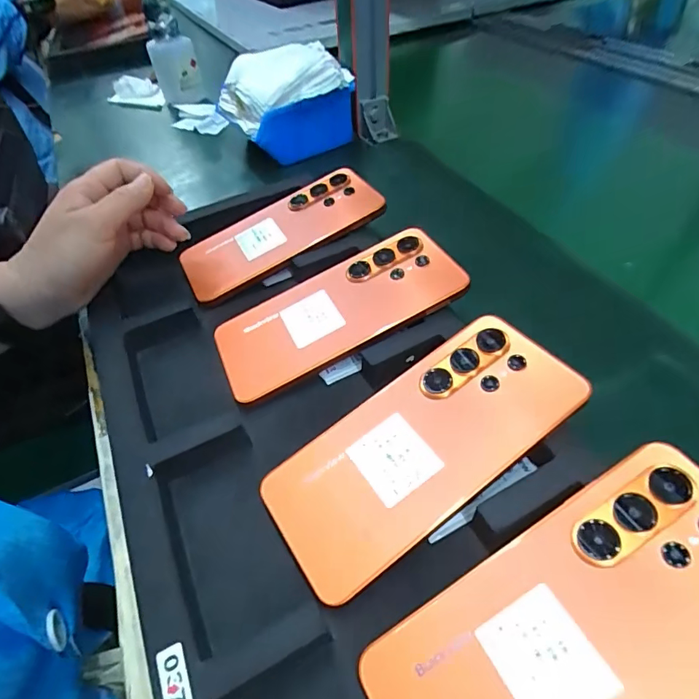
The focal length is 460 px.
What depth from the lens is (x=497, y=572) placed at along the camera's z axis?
0.645 ft

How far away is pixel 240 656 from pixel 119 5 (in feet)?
4.832

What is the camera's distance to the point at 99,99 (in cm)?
82.3

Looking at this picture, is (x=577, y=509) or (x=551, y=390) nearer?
(x=577, y=509)

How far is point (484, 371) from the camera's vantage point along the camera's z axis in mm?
256

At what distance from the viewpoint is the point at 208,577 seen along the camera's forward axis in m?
0.228

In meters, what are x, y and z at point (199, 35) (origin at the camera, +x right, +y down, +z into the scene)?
(-0.372, -0.777, 1.148)

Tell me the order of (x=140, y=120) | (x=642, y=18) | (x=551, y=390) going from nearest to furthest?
(x=551, y=390) → (x=140, y=120) → (x=642, y=18)

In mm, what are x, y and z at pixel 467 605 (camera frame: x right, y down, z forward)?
(49, 106, 192)

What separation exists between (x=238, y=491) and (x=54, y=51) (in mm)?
1274

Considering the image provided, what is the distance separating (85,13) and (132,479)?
136.3cm

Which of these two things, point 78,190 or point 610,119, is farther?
point 610,119

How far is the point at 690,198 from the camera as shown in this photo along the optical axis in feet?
3.753

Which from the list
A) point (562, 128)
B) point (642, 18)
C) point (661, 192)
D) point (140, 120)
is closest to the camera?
point (140, 120)

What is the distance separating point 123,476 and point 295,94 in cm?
43.4

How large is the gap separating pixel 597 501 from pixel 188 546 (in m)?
0.198

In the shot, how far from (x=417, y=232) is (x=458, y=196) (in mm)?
138

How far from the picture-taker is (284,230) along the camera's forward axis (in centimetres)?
38.8

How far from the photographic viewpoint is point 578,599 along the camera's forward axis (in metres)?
0.186

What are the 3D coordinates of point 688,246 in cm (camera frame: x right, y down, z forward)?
(90.6, -27.6, 123.7)

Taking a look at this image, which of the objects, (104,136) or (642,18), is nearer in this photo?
(104,136)

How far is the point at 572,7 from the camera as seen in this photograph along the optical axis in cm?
113.2

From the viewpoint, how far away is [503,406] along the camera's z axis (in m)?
0.243
